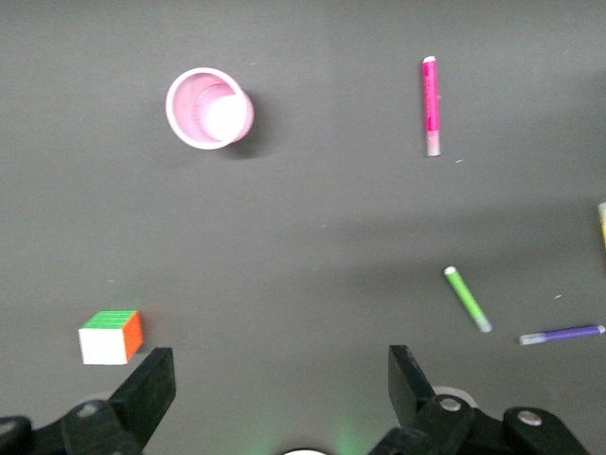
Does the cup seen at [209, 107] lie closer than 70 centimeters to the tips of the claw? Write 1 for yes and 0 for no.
1

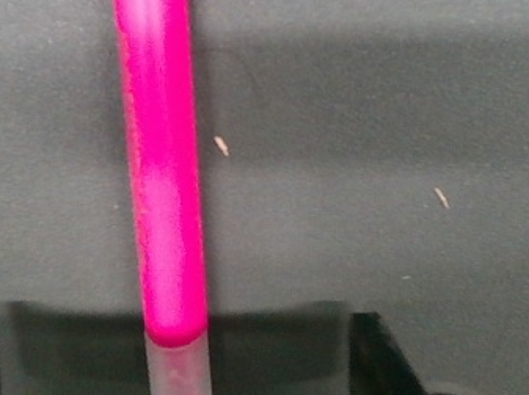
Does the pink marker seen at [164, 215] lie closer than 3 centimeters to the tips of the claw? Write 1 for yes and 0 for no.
0

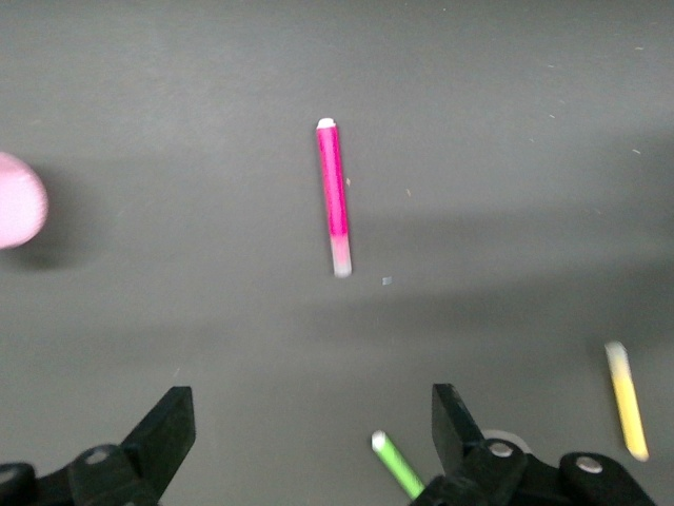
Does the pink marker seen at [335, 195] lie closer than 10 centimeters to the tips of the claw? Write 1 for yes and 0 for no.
0

